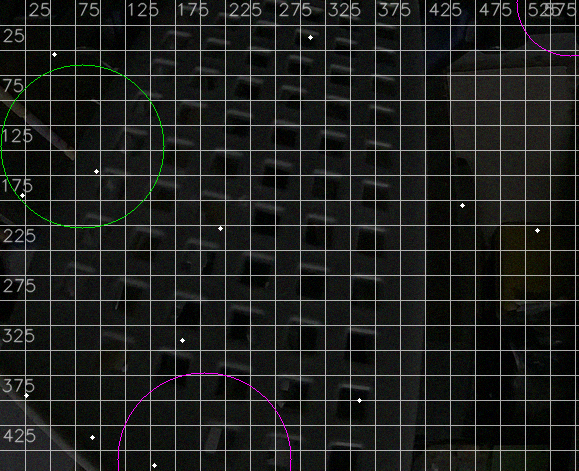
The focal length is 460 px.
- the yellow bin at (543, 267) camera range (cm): 155.4
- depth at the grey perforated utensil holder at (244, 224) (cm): 8.1
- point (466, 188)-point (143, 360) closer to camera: point (143, 360)
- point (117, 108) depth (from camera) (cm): 8.8
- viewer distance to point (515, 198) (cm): 156.4
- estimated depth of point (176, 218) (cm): 8.0
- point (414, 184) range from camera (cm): 8.9
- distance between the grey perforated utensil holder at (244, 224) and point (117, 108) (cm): 3.8
